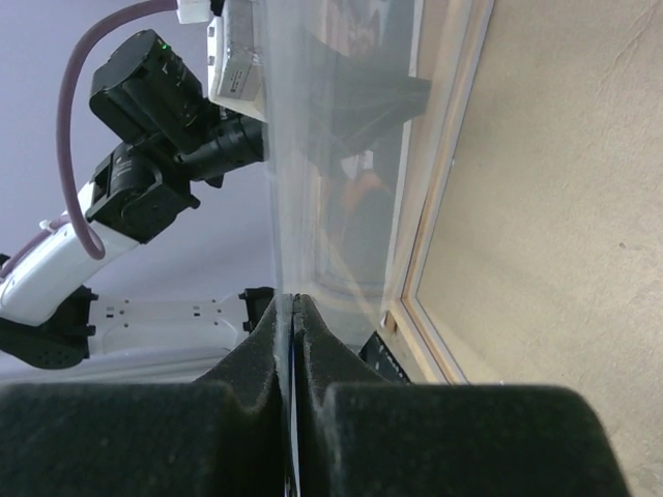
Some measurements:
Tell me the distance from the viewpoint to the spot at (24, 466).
It's about 2.8cm away.
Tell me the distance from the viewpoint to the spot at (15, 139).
It's about 68.8cm away.
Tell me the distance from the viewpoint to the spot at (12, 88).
It's about 66.0cm away.
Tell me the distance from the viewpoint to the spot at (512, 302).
It's about 29.9cm away.
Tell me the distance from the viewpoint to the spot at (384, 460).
It's about 3.1cm away.
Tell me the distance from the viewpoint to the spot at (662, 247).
It's about 20.1cm away.
